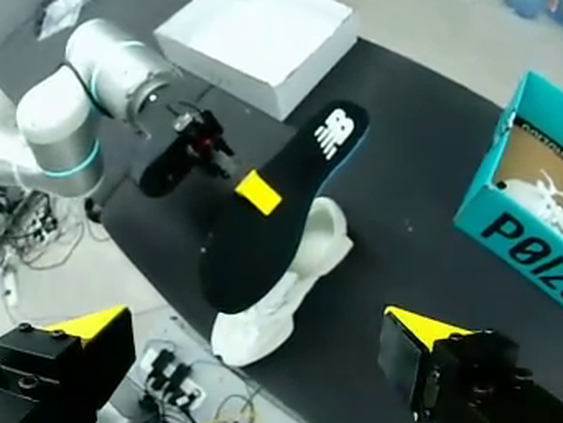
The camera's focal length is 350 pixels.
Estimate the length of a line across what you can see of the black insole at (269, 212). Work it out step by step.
Physical size: about 24.5 cm
Edge pixels: (215, 307), (332, 103)
Size in pixels = sqrt((332 - 215)^2 + (307 - 103)^2) = 235 px
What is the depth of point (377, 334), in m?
0.492
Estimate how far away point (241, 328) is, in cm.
47.4
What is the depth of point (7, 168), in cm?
38.7
